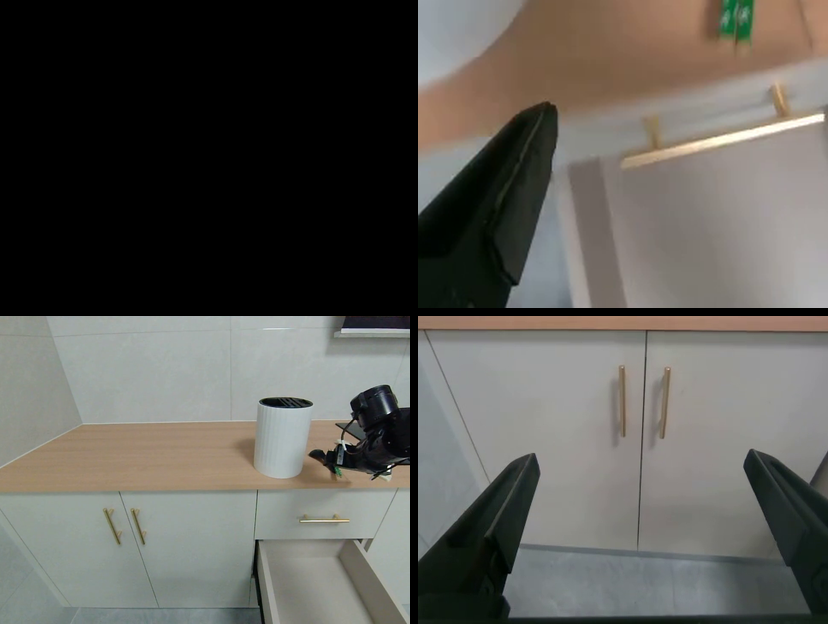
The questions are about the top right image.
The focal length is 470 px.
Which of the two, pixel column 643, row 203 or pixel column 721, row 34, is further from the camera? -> pixel column 643, row 203
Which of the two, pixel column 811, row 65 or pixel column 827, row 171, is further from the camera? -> pixel column 827, row 171
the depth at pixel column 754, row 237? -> 58.4 centimeters
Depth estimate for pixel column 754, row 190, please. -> 58.6 centimeters
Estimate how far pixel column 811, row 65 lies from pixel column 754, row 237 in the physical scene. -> 41.4 centimeters
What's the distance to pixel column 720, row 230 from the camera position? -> 59.4 centimeters
